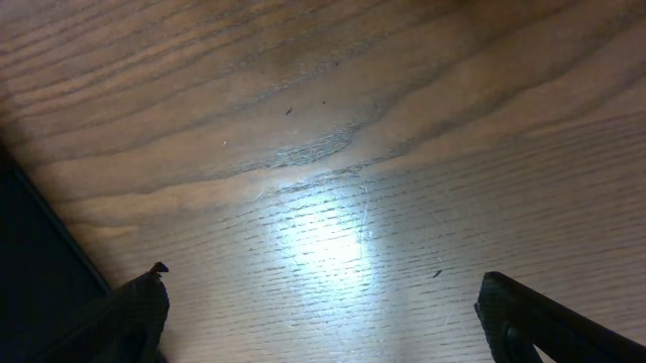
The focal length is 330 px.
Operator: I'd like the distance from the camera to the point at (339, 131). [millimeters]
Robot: Approximately 158 millimeters.
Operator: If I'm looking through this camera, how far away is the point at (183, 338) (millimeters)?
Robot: About 231 millimeters from the camera.
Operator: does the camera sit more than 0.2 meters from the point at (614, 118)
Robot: No
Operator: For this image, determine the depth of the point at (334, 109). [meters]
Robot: About 0.15 meters from the camera.
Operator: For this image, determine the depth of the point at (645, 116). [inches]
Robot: 5 inches from the camera.
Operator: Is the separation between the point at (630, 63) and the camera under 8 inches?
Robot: Yes
